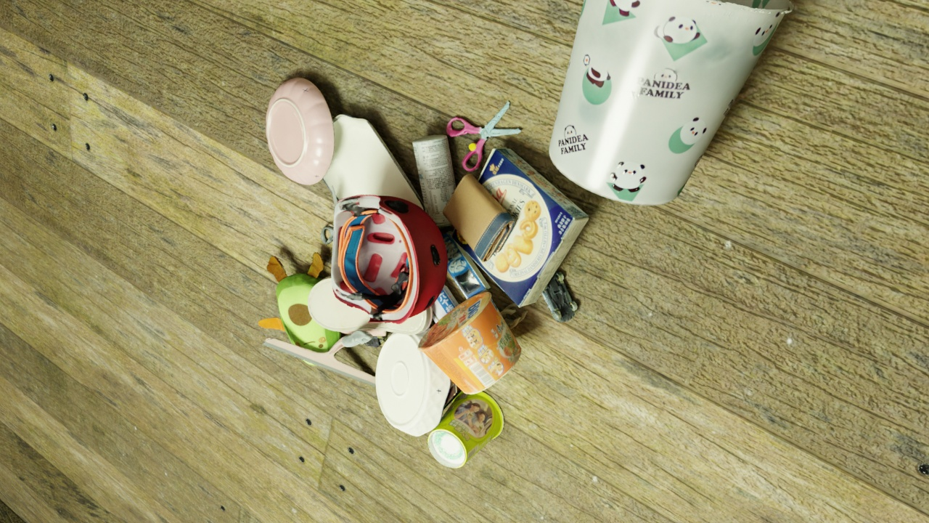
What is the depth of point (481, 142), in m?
1.05
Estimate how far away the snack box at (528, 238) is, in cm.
104.4
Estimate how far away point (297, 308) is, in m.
1.30
